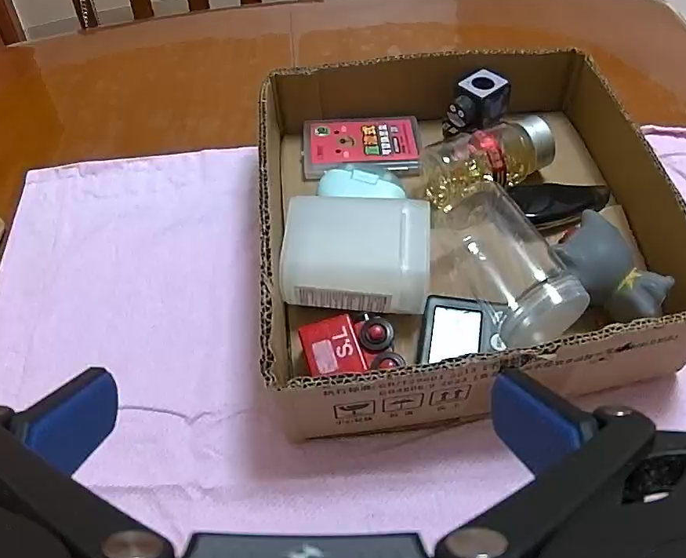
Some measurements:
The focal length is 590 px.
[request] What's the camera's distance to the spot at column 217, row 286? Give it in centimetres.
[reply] I'd say 38.1 centimetres.
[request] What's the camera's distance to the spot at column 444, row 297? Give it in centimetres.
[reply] I'd say 34.5 centimetres.
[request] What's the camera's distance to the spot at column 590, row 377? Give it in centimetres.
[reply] I'd say 29.9 centimetres.
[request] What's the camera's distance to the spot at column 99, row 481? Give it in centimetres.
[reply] I'd say 30.5 centimetres.
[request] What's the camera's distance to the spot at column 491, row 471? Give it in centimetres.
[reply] I'd say 30.7 centimetres.
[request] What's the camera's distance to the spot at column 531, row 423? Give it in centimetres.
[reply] I'd say 11.8 centimetres.
